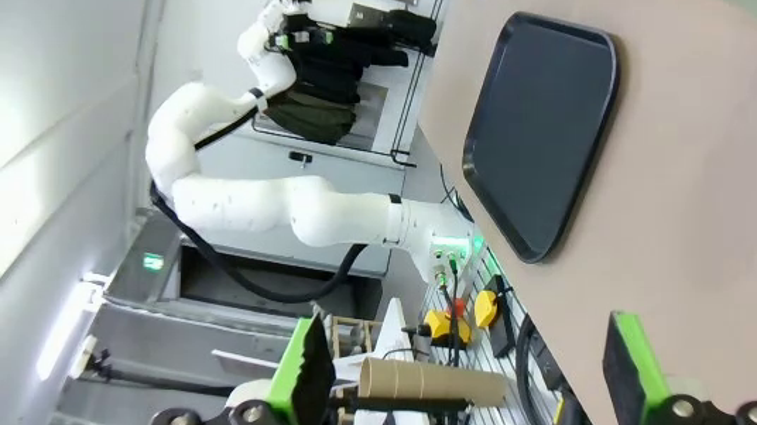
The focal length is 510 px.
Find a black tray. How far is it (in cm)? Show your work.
Pixel: (551, 84)
Edges: (504, 234), (571, 24)
Apparent size = √((571 - 504)² + (234 - 24)²) = 220 px
True size ≈ 26.5 cm
Distance = focal length × true size / apparent size = 510 × 26.5 / 220 = 61.4 cm
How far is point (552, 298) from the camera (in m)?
0.52
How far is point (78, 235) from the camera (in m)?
2.84
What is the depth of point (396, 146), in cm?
460.4
